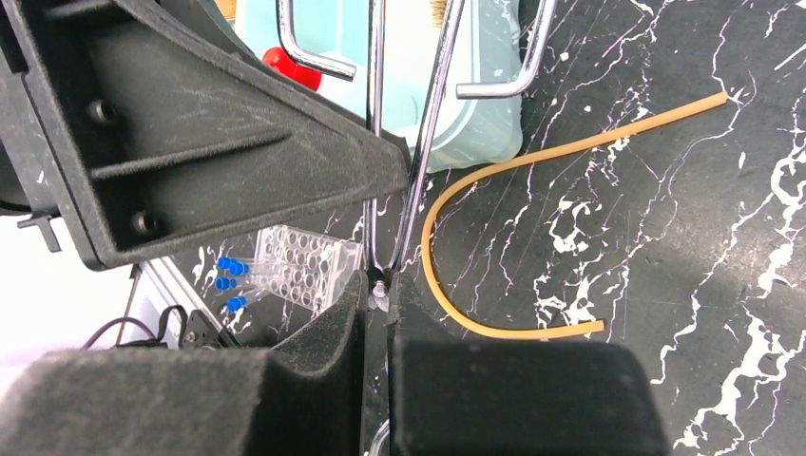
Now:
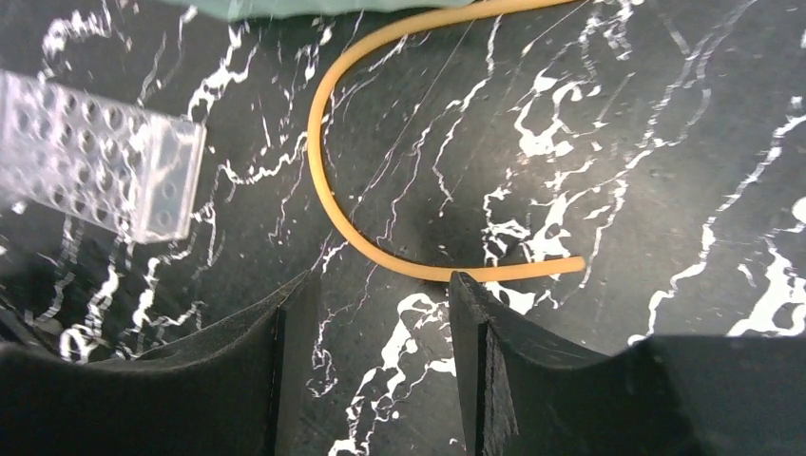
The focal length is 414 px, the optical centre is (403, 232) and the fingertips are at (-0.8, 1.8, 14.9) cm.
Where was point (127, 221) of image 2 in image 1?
[318, 304]
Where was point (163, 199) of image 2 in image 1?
[338, 290]
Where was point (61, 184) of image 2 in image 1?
[285, 283]
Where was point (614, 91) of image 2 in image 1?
[612, 206]
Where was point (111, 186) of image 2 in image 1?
[311, 283]
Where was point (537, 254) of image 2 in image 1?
[573, 319]
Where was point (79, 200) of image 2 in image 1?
[293, 292]
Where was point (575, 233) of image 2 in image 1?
[597, 304]
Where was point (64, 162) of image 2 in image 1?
[286, 270]
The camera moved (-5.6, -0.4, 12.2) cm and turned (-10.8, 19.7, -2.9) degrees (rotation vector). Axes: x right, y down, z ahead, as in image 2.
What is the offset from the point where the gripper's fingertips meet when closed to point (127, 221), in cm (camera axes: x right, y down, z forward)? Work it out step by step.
Match in image 1: (318, 304)
Lens distortion: small, but the shift is too small to rely on once the turn is undone
Depth ≈ 24.3 cm
Right of the camera ≈ -16.4 cm
Down from the camera ≈ -0.6 cm
Offset = (right, down, depth) − fingertips = (-16.4, -0.6, 24.3) − (-0.8, 1.8, 14.9) = (-15.6, -2.4, 9.4) cm
Between the fingers? no
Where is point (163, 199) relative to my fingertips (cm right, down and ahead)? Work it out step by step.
Match in image 1: (338, 290)
Lens distortion: small, but the shift is too small to rely on once the turn is undone
Depth ≈ 24.7 cm
Right of the camera ≈ -14.5 cm
Down from the camera ≈ -1.9 cm
Offset = (right, down, depth) − fingertips = (-14.5, -1.9, 24.7) − (-0.8, 1.8, 14.9) = (-13.7, -3.7, 9.8) cm
Between the fingers? no
